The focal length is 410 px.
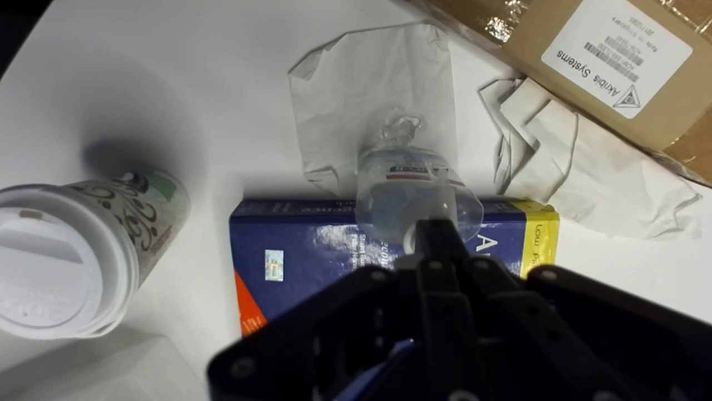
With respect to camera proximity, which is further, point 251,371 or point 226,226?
point 226,226

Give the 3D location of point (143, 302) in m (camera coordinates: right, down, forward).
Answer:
(-0.190, 0.089, 0.360)

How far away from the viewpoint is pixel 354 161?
0.316m

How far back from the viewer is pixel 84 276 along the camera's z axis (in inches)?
8.20

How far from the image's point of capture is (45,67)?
0.974 feet

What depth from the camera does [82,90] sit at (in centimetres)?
30.2

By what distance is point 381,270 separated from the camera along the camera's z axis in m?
0.123

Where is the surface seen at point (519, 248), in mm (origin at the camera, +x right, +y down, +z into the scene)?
(116, 34, 295)

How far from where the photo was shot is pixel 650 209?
0.311 meters

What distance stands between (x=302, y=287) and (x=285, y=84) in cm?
15.1

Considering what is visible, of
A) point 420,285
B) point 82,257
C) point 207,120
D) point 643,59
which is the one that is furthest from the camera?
point 207,120

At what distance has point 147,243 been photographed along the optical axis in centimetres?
25.1

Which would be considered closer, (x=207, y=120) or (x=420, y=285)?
(x=420, y=285)

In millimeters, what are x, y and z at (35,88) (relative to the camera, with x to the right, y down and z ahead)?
(-239, -84, 302)

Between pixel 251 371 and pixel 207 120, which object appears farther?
pixel 207 120

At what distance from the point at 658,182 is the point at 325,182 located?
0.251m

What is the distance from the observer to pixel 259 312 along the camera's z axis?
31.1 cm

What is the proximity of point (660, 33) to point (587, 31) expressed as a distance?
0.042 metres

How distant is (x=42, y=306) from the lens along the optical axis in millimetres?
212

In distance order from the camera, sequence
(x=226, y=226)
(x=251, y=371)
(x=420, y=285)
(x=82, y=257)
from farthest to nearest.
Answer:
(x=226, y=226) → (x=82, y=257) → (x=420, y=285) → (x=251, y=371)

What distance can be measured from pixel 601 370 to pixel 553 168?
251 mm

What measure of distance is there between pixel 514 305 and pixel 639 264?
0.315m

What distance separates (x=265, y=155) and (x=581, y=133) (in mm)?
234
